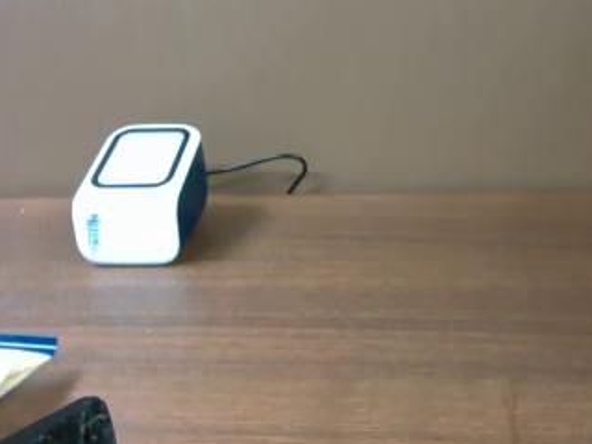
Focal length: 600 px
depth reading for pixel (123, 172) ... 54.6 cm.
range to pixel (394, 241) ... 52.8 cm.
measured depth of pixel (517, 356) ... 37.3 cm.
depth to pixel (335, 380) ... 37.8 cm.
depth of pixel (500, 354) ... 37.7 cm.
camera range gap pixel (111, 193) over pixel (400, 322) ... 10.5 cm.
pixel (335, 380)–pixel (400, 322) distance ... 7.1 cm.
